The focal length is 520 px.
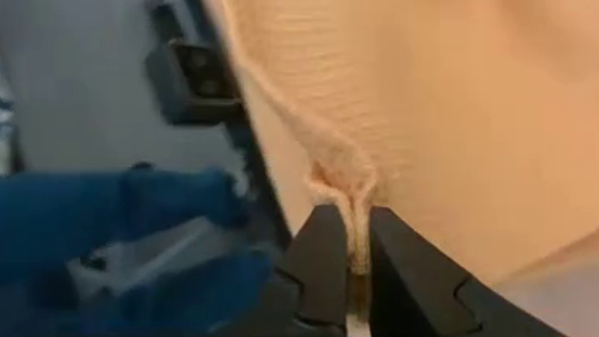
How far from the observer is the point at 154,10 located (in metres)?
0.33

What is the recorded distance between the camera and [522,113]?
0.22 m

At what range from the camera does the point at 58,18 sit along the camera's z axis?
6.109 feet

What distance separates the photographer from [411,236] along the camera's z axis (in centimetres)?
8.9

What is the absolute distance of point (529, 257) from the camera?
21.9cm

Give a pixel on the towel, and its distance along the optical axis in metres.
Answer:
[521, 7], 0.223 metres

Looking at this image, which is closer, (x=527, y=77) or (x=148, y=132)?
(x=527, y=77)

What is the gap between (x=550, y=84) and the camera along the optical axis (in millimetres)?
220

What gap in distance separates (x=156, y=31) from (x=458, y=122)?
191 mm

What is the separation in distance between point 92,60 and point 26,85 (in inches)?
17.08

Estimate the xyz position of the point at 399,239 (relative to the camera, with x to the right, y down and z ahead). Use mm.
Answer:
(17, 12, 88)

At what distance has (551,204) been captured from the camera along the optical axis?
8.57 inches

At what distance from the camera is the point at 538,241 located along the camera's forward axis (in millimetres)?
218

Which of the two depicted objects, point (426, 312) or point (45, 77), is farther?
point (45, 77)

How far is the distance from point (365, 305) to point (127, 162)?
1.67 metres

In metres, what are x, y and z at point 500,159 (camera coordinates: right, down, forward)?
(0.087, -0.004, 0.222)

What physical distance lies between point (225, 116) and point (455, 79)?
5.82 inches
